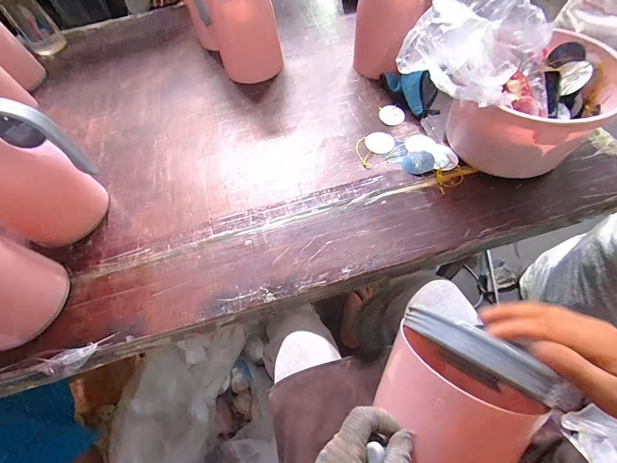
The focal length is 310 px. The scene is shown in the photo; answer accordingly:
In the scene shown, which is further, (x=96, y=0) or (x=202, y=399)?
(x=96, y=0)

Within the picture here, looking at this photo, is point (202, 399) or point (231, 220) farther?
point (202, 399)

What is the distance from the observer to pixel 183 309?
1.471 feet

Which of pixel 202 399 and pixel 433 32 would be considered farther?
pixel 202 399

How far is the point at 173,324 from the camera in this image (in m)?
0.439

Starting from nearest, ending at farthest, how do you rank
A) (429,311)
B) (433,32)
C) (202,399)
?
(429,311), (433,32), (202,399)

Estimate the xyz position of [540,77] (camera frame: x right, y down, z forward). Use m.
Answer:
(0.371, -0.247, 0.490)

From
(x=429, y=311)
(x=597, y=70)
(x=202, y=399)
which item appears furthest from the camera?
(x=202, y=399)

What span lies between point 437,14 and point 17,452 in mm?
958

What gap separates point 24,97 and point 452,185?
95.7 cm

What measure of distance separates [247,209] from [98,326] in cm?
28.1

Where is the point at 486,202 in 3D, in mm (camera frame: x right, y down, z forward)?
(288, -47, 494)

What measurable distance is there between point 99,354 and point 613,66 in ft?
2.791

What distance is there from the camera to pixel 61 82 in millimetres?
786

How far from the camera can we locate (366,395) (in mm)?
434

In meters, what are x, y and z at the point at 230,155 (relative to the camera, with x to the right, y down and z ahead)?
(-0.153, -0.149, 0.598)

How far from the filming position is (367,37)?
25.21 inches

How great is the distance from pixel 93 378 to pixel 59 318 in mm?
768

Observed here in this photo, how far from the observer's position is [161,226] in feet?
1.735

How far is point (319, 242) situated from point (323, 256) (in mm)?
25

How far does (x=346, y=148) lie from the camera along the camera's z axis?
586mm

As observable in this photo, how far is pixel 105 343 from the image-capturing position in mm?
435

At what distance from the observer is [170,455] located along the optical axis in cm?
65.8
